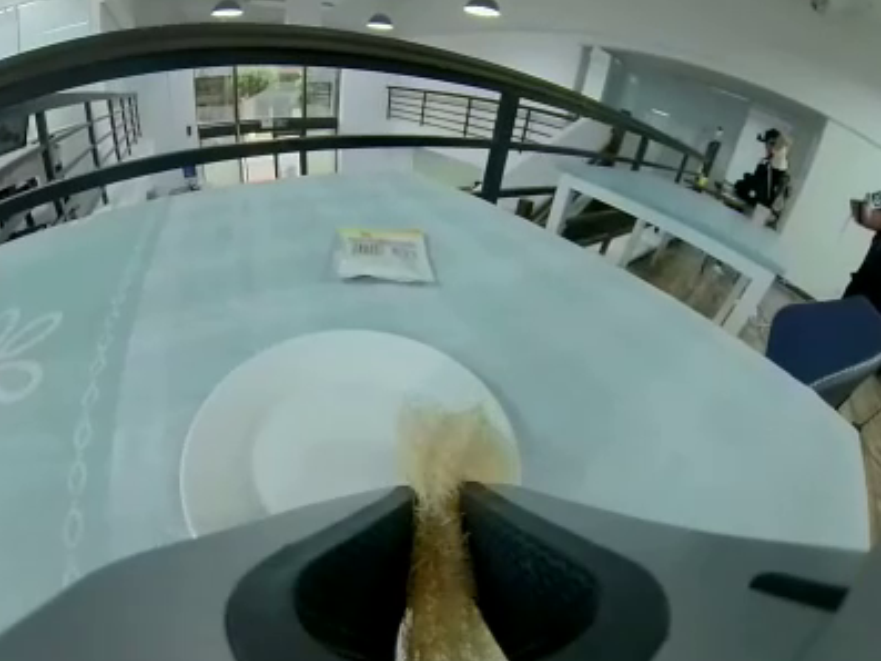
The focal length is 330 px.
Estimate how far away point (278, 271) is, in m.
0.265
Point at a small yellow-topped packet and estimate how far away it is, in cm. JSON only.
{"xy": [387, 251], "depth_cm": 31.1}
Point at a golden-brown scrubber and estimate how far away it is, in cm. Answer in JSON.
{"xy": [449, 535], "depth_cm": 9.5}
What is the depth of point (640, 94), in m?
4.160
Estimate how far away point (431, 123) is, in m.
5.969
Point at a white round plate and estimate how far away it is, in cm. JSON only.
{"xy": [316, 435], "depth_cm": 15.2}
